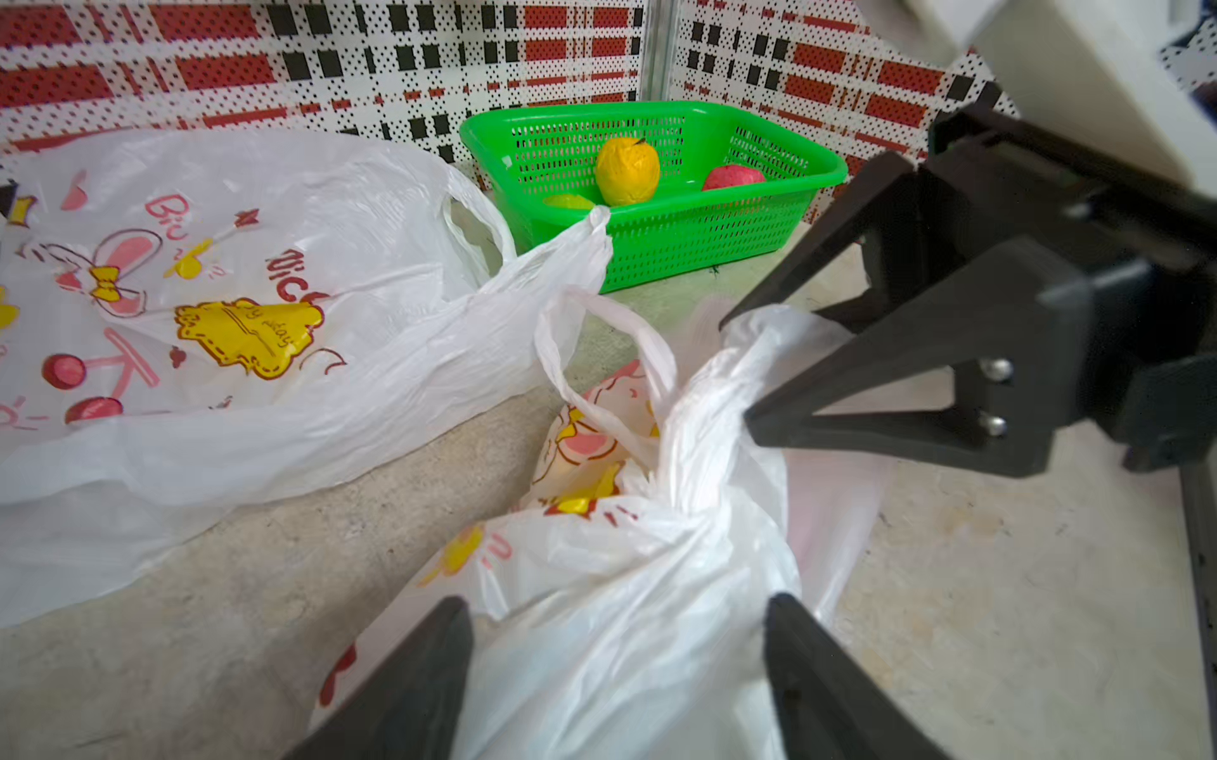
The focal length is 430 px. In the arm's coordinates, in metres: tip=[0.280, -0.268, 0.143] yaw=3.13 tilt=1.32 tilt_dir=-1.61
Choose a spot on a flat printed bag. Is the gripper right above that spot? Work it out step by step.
Flat printed bag: at (263, 199)
Where the gripper would land: (611, 633)
Error right in the image ≈ -0.253 m
Error up in the image ≈ 0.276 m
Image right, in the arm's axes = (cos(yaw), sin(yaw)) = (cos(3.13), sin(3.13)) = (-1.000, 0.012)
Image up, in the arm's axes = (-sin(yaw), cos(yaw)) = (-0.012, -1.000)
Move = error right · image right + error up · image up = -0.253 · (-1.000, 0.012) + 0.276 · (-0.012, -1.000) = (0.250, -0.279) m
New position = tip + move = (0.280, -0.268) + (0.250, -0.279) = (0.530, -0.547) m
Distance to move = √(0.250² + (-0.279)²) = 0.375 m
Lined up (within 0.02 m)? 0.375 ≥ 0.02, so no
